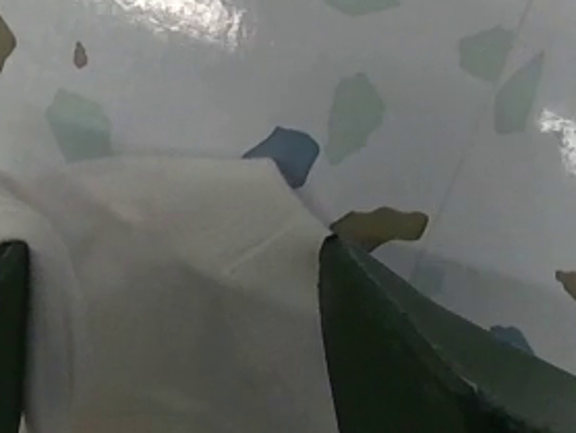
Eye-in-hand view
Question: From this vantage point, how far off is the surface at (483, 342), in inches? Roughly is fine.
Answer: 4

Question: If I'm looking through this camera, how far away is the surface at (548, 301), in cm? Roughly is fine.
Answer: 15

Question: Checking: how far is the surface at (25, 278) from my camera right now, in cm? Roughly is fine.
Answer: 14

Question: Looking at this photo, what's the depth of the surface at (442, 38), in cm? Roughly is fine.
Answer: 15

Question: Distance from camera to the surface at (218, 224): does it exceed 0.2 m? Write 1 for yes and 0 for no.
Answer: 0

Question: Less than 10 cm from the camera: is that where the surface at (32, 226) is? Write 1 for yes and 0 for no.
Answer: 0

